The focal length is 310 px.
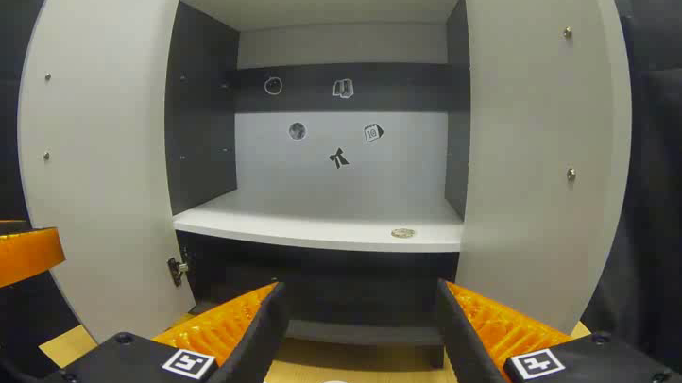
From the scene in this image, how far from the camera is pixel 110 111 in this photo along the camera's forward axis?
11.27 inches

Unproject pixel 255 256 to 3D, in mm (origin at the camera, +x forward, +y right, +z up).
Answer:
(670, -199, -173)

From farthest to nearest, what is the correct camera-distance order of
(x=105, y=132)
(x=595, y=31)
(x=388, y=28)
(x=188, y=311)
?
(x=388, y=28) → (x=188, y=311) → (x=105, y=132) → (x=595, y=31)

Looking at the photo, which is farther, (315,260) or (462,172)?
(315,260)

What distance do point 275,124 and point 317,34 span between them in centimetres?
25.7

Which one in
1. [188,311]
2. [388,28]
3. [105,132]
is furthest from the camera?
[388,28]

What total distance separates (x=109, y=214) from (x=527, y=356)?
418 mm

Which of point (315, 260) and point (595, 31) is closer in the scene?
point (595, 31)

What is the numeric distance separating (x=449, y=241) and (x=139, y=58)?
20.49 inches

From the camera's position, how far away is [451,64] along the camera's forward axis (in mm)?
532

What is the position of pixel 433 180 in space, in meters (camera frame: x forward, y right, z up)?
(0.638, 0.201, 0.025)

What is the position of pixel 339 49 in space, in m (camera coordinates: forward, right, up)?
(0.597, -0.008, 0.353)

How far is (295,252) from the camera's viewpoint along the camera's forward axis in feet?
2.177

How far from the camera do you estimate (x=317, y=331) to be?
43.0 centimetres

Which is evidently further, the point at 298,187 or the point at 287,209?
the point at 298,187

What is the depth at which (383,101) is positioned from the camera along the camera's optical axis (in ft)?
2.008

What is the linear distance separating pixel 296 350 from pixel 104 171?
0.482 m

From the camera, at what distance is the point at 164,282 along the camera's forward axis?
0.400 metres

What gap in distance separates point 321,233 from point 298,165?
0.982ft

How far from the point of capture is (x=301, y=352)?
50.8 centimetres

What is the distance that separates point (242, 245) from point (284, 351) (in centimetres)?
29.5

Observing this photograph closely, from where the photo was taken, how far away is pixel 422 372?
0.440m

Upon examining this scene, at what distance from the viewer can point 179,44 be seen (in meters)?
0.407
